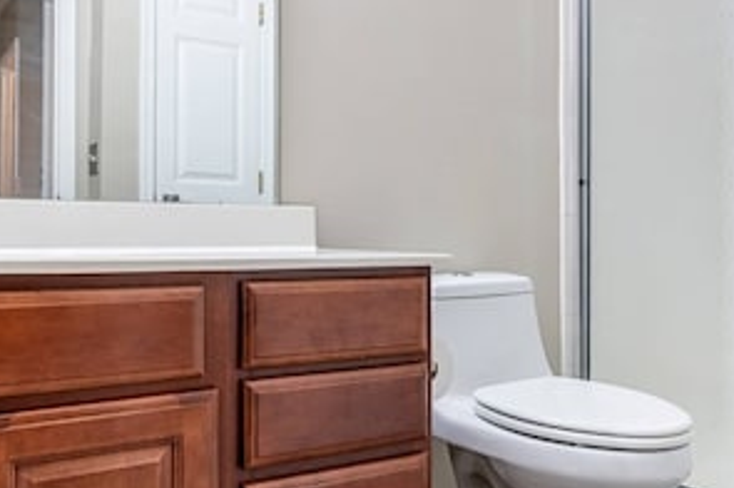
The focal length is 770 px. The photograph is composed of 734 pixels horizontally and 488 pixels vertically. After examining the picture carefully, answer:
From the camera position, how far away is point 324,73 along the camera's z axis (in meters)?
1.88

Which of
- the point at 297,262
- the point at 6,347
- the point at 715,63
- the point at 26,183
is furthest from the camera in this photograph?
the point at 715,63

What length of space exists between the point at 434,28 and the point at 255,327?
1.16 m

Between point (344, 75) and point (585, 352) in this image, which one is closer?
point (344, 75)

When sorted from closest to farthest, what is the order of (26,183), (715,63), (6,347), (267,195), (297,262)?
1. (6,347)
2. (297,262)
3. (26,183)
4. (267,195)
5. (715,63)

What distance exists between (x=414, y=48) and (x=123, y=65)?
2.53 feet

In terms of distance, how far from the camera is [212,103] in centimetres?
171

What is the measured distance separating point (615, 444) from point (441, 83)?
3.52 feet

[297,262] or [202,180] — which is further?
[202,180]

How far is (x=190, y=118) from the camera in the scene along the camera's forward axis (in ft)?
5.53

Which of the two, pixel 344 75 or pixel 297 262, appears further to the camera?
pixel 344 75

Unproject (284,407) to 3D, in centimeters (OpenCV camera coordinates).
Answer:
(-13, 26, 124)

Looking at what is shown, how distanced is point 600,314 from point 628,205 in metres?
0.34

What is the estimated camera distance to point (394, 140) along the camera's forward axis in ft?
6.53

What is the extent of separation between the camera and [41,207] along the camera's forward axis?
57.9 inches

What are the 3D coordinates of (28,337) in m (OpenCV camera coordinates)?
(-0.45, 0.12, 1.05)

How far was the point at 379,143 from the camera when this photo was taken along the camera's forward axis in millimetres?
1966

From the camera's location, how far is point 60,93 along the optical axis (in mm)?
1537

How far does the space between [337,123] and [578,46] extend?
900mm

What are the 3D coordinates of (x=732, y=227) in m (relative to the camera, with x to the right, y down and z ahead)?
(1.00, -0.05, 2.07)

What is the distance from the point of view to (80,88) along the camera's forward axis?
1558 mm

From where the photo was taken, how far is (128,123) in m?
1.61

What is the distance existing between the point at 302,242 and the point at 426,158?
48cm
